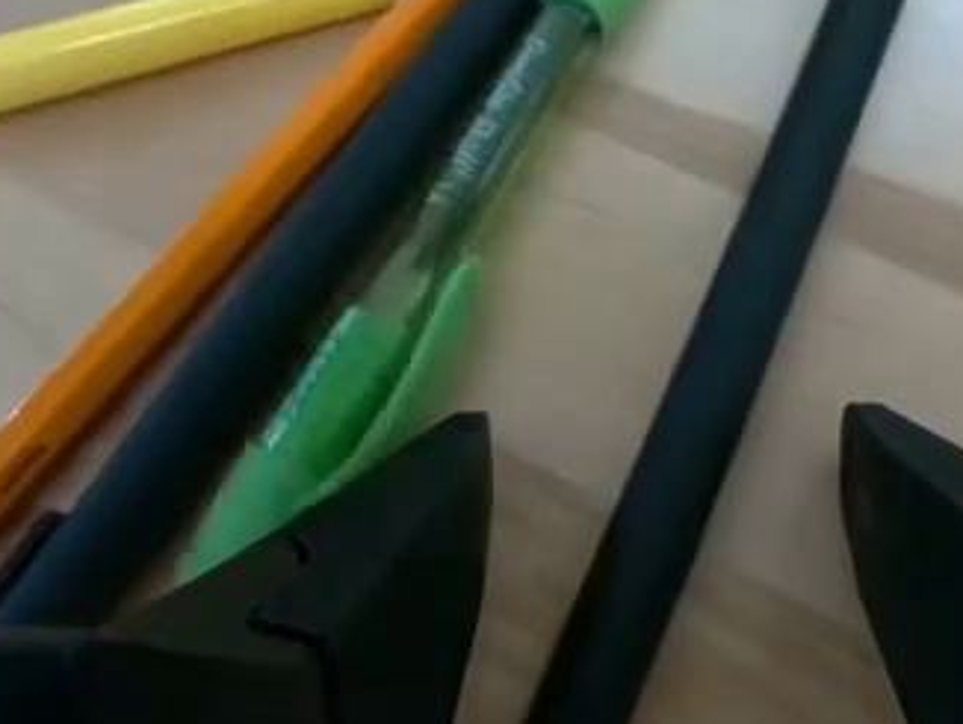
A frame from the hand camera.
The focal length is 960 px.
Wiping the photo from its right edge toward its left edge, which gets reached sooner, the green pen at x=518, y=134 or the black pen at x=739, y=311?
The black pen
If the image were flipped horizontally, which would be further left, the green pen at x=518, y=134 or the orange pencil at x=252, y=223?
The green pen
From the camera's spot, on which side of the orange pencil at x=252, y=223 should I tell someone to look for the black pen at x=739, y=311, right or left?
Right
